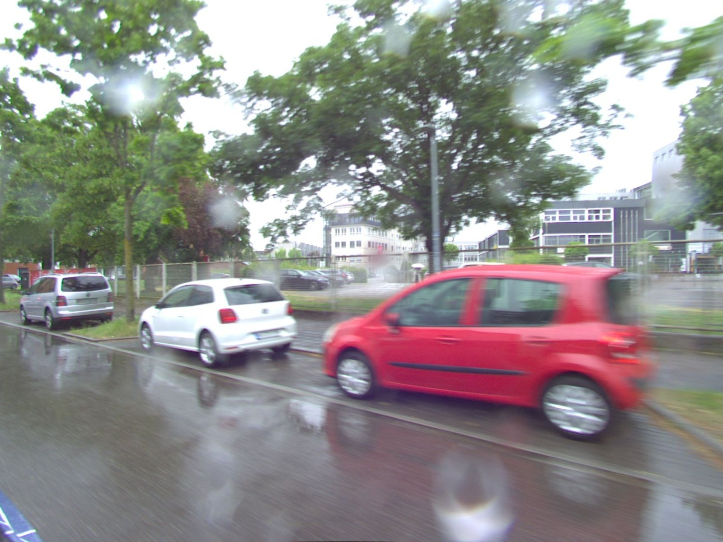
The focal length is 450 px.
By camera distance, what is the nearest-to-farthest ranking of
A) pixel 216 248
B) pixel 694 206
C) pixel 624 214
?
pixel 216 248, pixel 694 206, pixel 624 214

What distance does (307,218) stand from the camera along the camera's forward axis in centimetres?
1535

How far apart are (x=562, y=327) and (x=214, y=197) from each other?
763 inches

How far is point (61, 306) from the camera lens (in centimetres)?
1283

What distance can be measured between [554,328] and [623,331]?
0.56m

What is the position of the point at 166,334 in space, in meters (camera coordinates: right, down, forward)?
(-3.66, 1.15, 8.37)

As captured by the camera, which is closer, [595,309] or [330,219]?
[595,309]

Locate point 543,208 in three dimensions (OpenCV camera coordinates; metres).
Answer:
(6.65, -2.22, 16.70)

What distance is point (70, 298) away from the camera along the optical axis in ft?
42.5

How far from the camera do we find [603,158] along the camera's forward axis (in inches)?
553

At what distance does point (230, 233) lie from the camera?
2312 cm

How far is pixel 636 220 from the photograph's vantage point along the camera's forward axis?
228ft

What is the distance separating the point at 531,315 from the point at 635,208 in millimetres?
77022

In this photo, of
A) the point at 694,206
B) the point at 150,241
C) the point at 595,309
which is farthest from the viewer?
the point at 694,206

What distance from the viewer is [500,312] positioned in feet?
14.9

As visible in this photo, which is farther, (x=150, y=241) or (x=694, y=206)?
(x=694, y=206)

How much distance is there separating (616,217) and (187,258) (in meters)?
67.8

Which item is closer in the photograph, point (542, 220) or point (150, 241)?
point (542, 220)

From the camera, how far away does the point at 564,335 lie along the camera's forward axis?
13.7ft

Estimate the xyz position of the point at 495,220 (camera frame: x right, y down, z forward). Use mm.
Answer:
(5329, -1961, 18108)

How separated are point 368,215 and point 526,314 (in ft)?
37.5

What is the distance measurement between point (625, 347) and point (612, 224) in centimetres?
7558

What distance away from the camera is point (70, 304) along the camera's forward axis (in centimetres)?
1297
